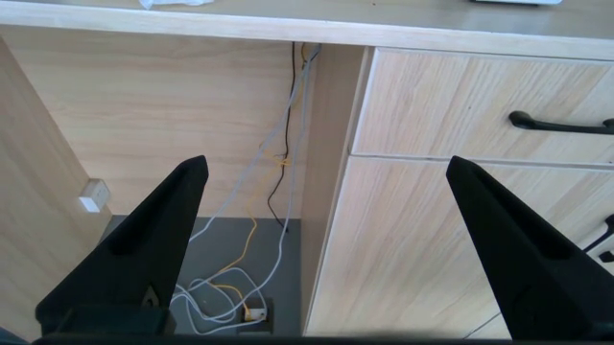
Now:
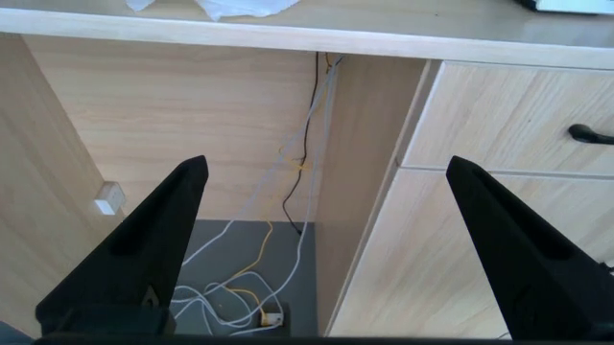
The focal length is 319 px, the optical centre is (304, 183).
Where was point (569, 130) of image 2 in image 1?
[509, 117]
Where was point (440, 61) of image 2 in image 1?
[374, 48]
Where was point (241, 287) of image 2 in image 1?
[225, 282]
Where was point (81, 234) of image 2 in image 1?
[64, 230]
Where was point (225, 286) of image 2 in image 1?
[210, 282]
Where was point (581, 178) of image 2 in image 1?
[532, 166]
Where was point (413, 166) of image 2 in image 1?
[363, 153]
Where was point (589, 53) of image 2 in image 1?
[514, 39]
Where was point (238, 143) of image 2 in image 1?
[220, 139]
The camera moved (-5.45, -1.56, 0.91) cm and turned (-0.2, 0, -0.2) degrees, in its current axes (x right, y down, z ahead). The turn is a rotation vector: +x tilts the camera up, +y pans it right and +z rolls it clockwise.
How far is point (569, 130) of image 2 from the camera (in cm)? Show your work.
Match in image 1: (509, 117)
Lens distortion: small
With the camera's turn undone = (509, 117) rotated by (0.2, 0, 0.2) degrees = (509, 117)
Parallax in x = 509 - 569 = -60 px
Pixels from centre = 509 - 304 = 205 px
Depth = (focal length * move right - pixels from centre * move ahead) / parallax = (319 * (-5.45) - 205 * 0.91) / (-60) = (-1738.55 - 186.55) / (-60) = -1925.1 / (-60) = 32.1 cm
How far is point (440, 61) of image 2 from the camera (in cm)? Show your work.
Match in image 1: (374, 48)
Lens distortion: small
With the camera's turn undone = (374, 48) rotated by (0.2, 0, 0.2) degrees = (375, 47)
Parallax in x = 375 - 440 = -65 px
Pixels from centre = 375 - 304 = 71 px
Depth = (focal length * move right - pixels from centre * move ahead) / parallax = (319 * (-5.45) - 71 * 0.91) / (-65) = (-1738.55 - 64.61) / (-65) = -1803.16 / (-65) = 27.7 cm
